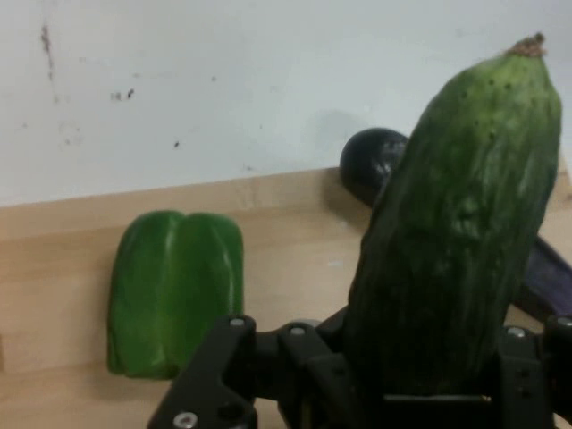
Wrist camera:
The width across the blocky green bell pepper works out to 6 cm.
